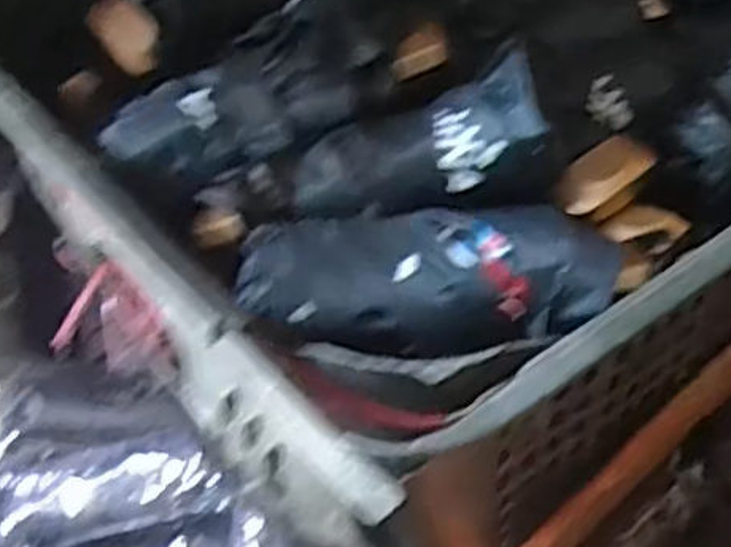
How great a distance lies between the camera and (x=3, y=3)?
1.584 ft

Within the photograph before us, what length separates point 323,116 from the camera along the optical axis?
414 millimetres

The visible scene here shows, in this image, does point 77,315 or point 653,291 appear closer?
point 653,291

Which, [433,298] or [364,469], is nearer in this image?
[364,469]

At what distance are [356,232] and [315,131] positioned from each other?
0.192 ft

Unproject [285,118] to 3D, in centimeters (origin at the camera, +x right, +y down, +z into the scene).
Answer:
(-3.7, -7.2, 42.4)

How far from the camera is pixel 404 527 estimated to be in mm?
475

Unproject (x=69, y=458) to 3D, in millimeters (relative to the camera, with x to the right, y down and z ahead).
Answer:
(-203, 127, 656)

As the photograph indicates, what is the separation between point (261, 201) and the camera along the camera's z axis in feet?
1.32

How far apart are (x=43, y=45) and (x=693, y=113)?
1.149 ft

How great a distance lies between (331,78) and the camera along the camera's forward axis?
414 mm

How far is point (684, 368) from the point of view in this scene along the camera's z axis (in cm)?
48.4

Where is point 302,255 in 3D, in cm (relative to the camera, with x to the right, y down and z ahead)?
(-2.6, -0.8, 38.0)

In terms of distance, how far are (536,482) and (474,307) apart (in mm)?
135

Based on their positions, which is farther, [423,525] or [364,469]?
[423,525]

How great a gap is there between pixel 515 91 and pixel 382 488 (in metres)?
0.18

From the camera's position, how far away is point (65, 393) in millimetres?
643

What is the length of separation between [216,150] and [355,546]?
0.617 ft

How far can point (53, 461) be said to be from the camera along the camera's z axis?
65.6 cm

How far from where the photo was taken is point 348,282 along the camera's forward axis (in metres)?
0.38

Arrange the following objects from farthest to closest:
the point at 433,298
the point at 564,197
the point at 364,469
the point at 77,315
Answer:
the point at 77,315, the point at 564,197, the point at 433,298, the point at 364,469

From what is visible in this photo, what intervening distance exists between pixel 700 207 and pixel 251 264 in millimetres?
217

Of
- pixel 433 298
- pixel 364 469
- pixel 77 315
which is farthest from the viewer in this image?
pixel 77 315
